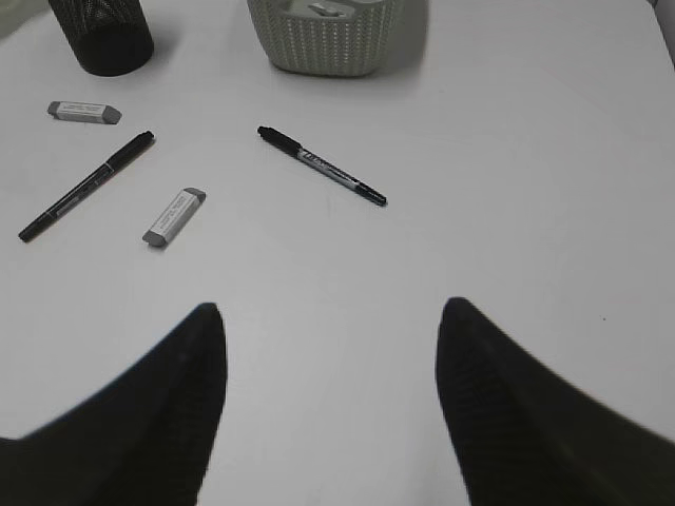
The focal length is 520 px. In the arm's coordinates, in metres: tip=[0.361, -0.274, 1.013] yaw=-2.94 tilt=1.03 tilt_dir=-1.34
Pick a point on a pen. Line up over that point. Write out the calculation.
Pen: pixel (275, 137)
Spot straight below the gripper: (349, 495)
Error right in the image ≈ -0.055 m
Error up in the image ≈ 0.288 m
Image right, in the arm's axes = (cos(yaw), sin(yaw)) = (cos(-2.94), sin(-2.94)) = (-0.980, -0.200)
Image up, in the arm's axes = (-sin(yaw), cos(yaw)) = (0.200, -0.980)
Move = error right × image right + error up × image up = -0.055 × (-0.980, -0.200) + 0.288 × (0.200, -0.980) = (0.111, -0.271) m
New position = tip + move = (0.361, -0.274) + (0.111, -0.271) = (0.472, -0.545) m
Distance to move = √(0.111² + (-0.271)²) = 0.293 m
Lined up before the move (within 0.02 m)? 0.293 ≥ 0.02, so no
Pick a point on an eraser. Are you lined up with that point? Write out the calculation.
Eraser: pixel (188, 200)
Spot straight below the gripper: (349, 495)
Error right in the image ≈ -0.123 m
Error up in the image ≈ 0.217 m
Image right, in the arm's axes = (cos(yaw), sin(yaw)) = (cos(-2.94), sin(-2.94)) = (-0.980, -0.200)
Image up, in the arm's axes = (-sin(yaw), cos(yaw)) = (0.200, -0.980)
Move = error right × image right + error up × image up = -0.123 × (-0.980, -0.200) + 0.217 × (0.200, -0.980) = (0.164, -0.188) m
New position = tip + move = (0.361, -0.274) + (0.164, -0.188) = (0.525, -0.462) m
Distance to move = √(0.164² + (-0.188)²) = 0.249 m
Lined up (within 0.02 m)? 0.249 ≥ 0.02, so no
